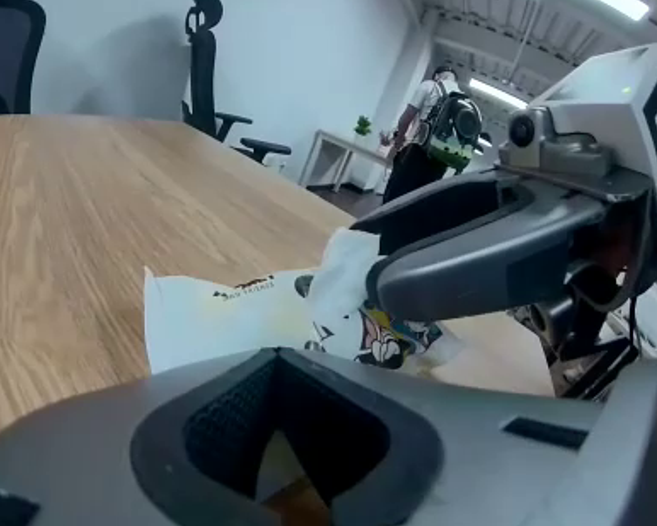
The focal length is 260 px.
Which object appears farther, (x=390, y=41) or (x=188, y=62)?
(x=390, y=41)

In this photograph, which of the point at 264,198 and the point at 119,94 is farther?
the point at 119,94

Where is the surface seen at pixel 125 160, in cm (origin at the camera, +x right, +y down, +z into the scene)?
(-24.7, -12.3, 23.6)

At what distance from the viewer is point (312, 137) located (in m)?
2.363

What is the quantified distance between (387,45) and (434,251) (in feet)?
11.831

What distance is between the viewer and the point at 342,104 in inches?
97.65

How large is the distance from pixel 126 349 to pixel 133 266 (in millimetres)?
62

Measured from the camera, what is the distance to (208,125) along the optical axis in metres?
0.919

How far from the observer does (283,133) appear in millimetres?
1986

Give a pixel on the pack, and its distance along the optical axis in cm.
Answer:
(225,315), 11.2 cm

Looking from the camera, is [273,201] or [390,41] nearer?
[273,201]

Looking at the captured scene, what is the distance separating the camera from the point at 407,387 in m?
0.078

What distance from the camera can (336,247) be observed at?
0.126 m

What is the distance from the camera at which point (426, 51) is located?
2949 mm

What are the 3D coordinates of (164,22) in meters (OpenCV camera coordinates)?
(-0.721, -1.132, 0.728)

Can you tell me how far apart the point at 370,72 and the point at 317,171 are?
1.349 metres

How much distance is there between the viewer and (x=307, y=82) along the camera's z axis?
183.8 cm
